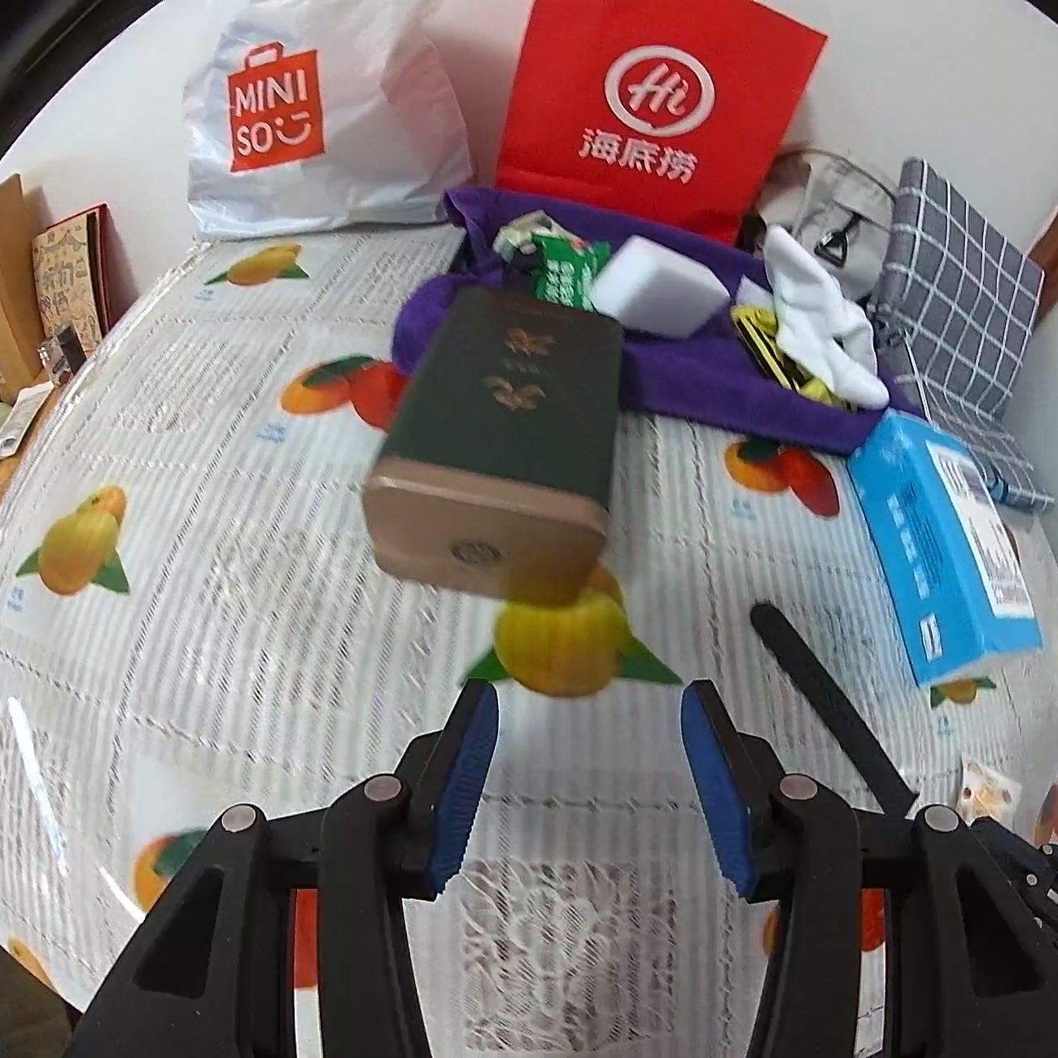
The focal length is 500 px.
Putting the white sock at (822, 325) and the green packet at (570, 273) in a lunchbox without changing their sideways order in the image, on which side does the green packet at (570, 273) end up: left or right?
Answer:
left
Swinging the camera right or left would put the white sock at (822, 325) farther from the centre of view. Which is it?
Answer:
left
